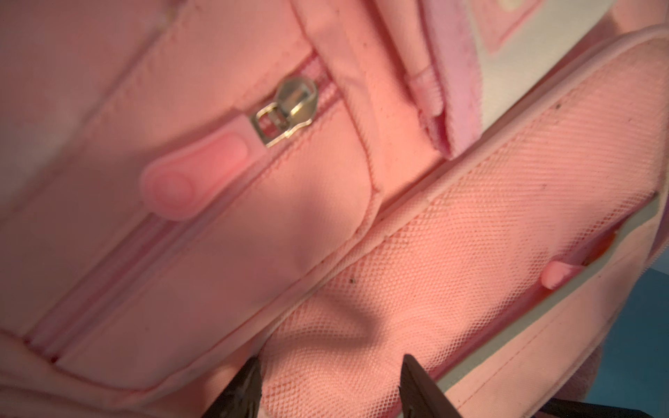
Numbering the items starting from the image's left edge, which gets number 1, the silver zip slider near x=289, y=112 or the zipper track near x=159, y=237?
The zipper track
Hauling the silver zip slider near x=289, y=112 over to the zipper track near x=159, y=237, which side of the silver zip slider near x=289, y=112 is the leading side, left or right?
Left
